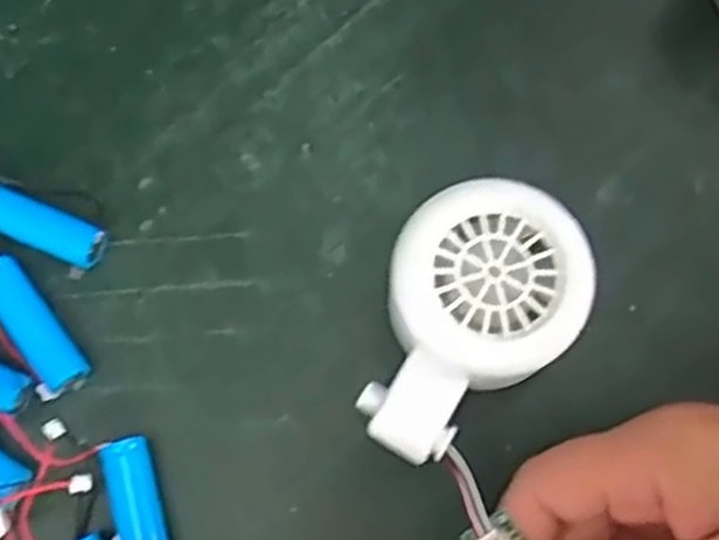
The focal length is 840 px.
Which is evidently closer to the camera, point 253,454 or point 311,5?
point 253,454

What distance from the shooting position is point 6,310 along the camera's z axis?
0.286 m

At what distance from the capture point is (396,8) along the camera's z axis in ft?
1.036

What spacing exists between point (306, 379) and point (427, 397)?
0.174 feet

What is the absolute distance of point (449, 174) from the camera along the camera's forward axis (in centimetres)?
30.3

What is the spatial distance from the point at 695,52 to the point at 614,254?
3.42 inches

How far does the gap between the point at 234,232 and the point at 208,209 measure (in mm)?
13

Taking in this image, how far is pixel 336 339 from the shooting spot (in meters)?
0.291

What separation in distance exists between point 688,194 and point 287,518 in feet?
0.587

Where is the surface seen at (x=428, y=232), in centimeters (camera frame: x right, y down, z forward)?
(2.0, -1.1, 24.8)

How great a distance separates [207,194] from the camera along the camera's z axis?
30.5 cm

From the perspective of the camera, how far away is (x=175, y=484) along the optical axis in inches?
11.22

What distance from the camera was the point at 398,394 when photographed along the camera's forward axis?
25.4 centimetres

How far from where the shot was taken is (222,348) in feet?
0.964

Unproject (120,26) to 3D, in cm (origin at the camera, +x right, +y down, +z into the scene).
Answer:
(-9.2, -9.4, 31.7)

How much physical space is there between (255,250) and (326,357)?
4.6 cm

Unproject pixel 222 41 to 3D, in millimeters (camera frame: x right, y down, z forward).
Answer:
(-53, -87, 316)

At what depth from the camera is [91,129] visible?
30.9 cm

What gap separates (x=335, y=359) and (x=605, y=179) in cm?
11.6
